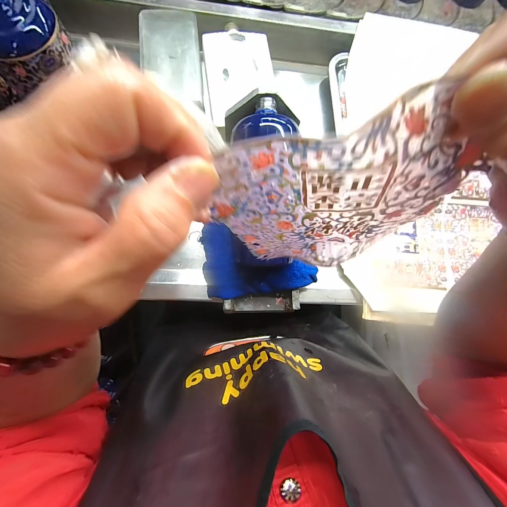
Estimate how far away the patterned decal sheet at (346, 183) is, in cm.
13.7
